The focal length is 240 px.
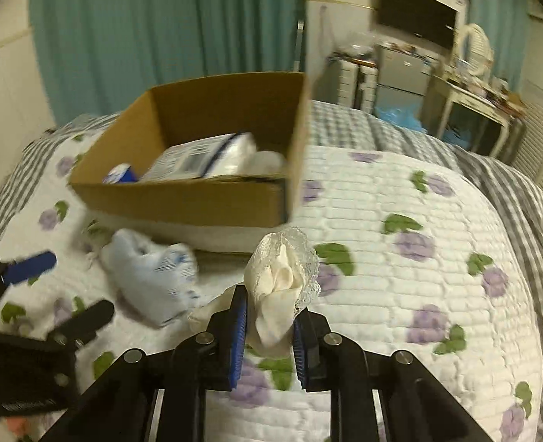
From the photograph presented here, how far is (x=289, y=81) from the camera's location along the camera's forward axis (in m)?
0.243

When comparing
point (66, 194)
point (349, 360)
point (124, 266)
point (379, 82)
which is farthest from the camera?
point (379, 82)

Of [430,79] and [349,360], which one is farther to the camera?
[430,79]

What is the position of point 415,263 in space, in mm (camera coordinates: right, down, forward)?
(138, 39, 194)

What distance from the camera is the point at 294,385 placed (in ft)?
0.460

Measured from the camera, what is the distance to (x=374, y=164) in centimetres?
29.3

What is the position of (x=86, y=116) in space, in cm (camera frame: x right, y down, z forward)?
(-60.9, -35.6, 54.8)

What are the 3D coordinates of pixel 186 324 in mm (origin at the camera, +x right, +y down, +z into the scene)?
(-74, 90, 183)

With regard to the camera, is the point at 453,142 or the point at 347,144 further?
the point at 453,142

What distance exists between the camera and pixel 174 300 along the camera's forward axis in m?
0.168

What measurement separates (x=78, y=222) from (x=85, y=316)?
0.833ft

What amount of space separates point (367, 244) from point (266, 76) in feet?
0.710

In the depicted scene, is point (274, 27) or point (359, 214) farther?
point (274, 27)

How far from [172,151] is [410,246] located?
0.271 meters

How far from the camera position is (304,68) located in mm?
1711

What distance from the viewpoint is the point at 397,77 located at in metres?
1.274

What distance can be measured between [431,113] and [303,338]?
7.163ft

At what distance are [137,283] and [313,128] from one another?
336mm

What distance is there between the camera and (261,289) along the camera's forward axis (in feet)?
0.342

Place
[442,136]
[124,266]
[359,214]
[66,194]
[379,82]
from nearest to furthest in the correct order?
1. [124,266]
2. [359,214]
3. [66,194]
4. [379,82]
5. [442,136]

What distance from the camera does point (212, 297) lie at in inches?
7.92

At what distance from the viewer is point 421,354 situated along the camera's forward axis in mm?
138

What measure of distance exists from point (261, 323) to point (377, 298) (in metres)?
0.123
